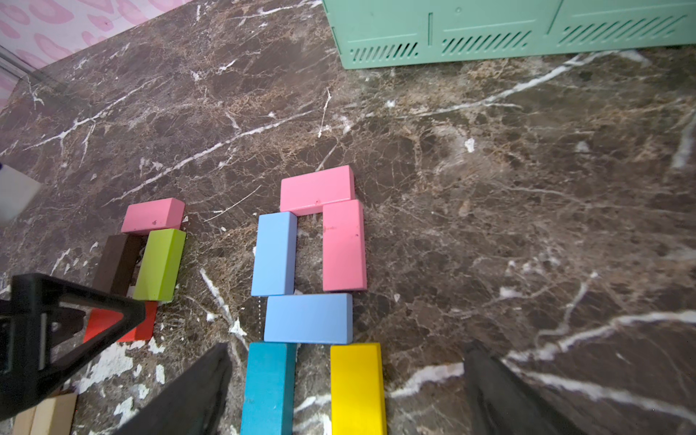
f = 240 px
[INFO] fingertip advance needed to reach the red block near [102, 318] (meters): 0.09
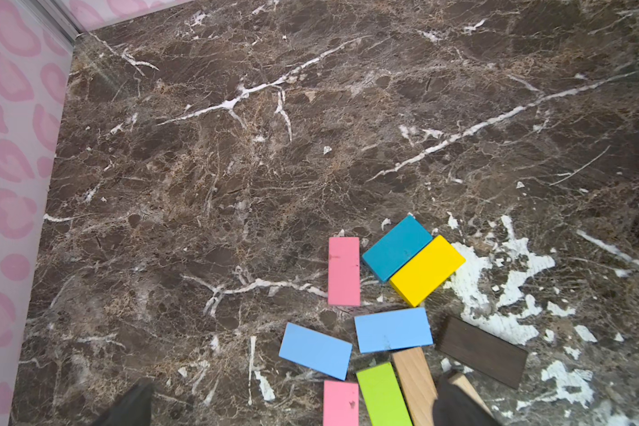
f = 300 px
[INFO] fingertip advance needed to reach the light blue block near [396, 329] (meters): 0.13
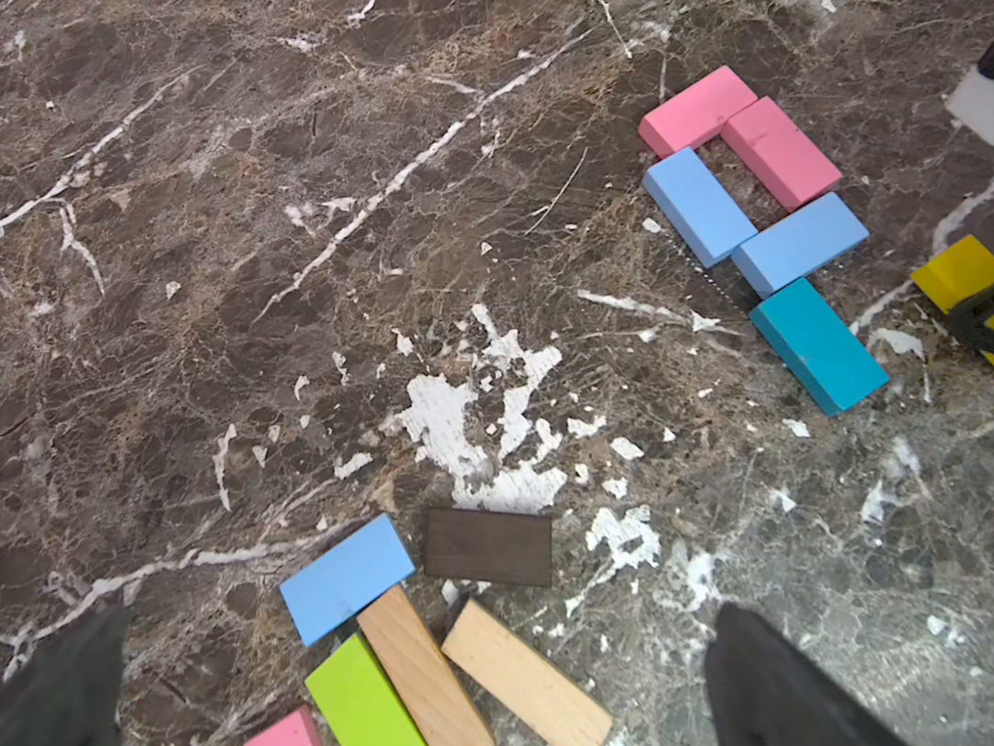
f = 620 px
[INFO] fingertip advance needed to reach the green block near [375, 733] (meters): 0.10
